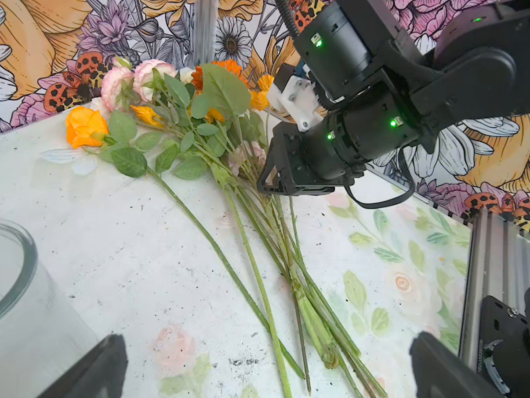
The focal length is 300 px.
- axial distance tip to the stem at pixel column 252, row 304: 7.8 inches.
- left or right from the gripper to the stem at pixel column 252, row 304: Left.
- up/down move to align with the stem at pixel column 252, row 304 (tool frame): Down by 7.7 inches.
